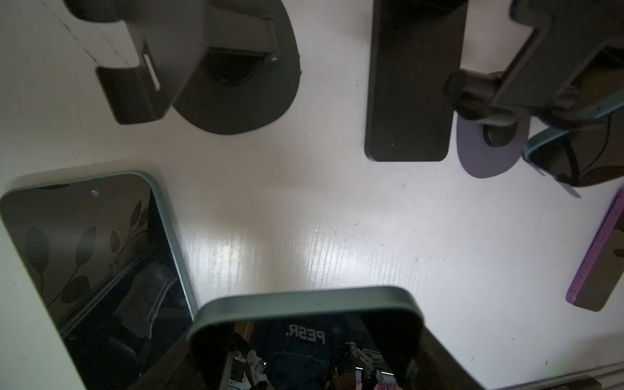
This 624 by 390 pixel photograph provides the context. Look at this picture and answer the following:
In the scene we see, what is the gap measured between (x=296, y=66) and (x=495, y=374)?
1.279 feet

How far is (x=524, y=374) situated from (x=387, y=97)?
1.262 ft

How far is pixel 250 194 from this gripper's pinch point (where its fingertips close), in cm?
8.4

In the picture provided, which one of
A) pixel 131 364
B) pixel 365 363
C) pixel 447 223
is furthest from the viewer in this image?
pixel 447 223

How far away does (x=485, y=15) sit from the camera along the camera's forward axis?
6.60 inches

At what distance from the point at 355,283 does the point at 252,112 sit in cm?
14.7

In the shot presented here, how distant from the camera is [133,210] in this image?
0.404 feet

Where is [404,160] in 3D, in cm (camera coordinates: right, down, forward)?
(7.1, -2.4, 16.7)

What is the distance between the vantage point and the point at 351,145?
159mm

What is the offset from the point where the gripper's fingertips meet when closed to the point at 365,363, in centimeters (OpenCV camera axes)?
(2.3, 1.5, -0.4)

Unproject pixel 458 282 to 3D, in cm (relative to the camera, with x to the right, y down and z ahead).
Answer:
(14.6, 8.2, 21.7)

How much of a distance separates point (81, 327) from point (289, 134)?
0.545ft

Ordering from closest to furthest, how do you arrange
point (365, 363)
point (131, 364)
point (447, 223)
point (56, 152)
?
point (365, 363) < point (56, 152) < point (131, 364) < point (447, 223)

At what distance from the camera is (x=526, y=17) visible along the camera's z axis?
0.234 feet

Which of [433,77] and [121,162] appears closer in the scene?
[121,162]

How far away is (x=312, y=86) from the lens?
144 mm

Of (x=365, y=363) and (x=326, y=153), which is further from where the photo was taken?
(x=326, y=153)

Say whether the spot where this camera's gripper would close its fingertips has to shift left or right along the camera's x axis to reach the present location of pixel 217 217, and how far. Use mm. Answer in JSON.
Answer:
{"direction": "left", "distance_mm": 62}

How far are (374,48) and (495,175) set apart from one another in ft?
0.523

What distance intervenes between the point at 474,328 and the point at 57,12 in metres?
0.396

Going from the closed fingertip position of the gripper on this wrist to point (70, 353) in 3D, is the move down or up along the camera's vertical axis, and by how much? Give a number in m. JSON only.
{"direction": "down", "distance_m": 0.038}

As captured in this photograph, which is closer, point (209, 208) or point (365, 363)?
point (365, 363)

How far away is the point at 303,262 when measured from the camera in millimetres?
166

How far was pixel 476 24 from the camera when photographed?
6.59 inches

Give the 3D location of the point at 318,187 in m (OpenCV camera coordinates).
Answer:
(0.005, -0.005, 0.158)

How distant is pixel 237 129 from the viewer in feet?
0.447

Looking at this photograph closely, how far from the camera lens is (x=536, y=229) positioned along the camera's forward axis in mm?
233
